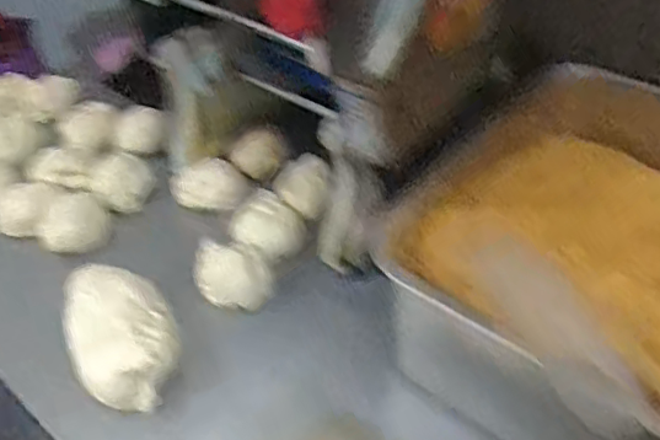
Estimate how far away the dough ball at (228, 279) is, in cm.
67.6
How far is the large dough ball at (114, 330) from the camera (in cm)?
62.1
